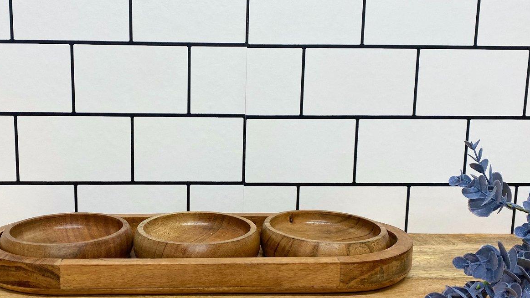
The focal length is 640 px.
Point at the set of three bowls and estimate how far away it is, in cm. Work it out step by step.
Location: (193, 237)
Endpoints: (1, 237), (388, 237)
Apparent span = 388 - 1 = 387 px
True span ≈ 35.6 cm
Depth = focal length * true span / apparent span = 640 * 35.6 / 387 = 58.9 cm
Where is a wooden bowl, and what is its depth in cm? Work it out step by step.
Location: (69, 236)
Endpoints: (0, 238), (131, 236)
Apparent span = sqrt((131 - 0)^2 + (238 - 236)^2) = 131 px
True span ≈ 11.9 cm
Depth = focal length * true span / apparent span = 640 * 11.9 / 131 = 58.1 cm
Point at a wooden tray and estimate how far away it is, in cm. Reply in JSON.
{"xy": [197, 271], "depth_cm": 52.0}
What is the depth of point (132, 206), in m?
0.67
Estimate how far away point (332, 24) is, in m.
0.64
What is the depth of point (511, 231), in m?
0.70
